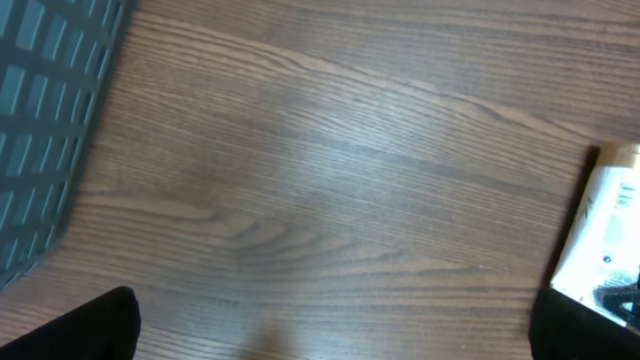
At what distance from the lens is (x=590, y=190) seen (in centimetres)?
35.6

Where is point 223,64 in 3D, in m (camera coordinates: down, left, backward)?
(-0.105, 0.088, -0.341)

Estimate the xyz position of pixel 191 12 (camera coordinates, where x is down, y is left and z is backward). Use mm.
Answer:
(-151, 116, -336)

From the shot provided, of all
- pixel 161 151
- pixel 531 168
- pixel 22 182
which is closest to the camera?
pixel 22 182

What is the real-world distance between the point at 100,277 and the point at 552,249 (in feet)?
1.434

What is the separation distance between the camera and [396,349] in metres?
0.365

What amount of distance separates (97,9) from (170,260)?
0.212 meters

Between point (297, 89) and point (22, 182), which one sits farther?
point (297, 89)

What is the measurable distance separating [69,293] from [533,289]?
1.463 feet

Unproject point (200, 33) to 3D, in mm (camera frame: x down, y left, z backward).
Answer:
(-132, 108, -338)

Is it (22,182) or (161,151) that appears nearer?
(22,182)

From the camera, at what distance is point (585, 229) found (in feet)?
1.139

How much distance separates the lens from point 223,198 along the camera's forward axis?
0.347 m

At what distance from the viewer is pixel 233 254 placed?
1.149ft

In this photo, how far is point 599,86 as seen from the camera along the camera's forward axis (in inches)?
14.42

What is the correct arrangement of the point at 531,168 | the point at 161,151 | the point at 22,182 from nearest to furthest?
the point at 22,182, the point at 161,151, the point at 531,168

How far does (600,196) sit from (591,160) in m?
0.044

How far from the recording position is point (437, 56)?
353 millimetres

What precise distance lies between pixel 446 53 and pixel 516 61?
72 mm

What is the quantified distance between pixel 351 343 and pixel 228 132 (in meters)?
0.232

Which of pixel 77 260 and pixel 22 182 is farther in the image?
pixel 77 260

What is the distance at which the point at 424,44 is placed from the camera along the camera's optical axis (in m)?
0.352

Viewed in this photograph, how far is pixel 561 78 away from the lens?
1.191ft
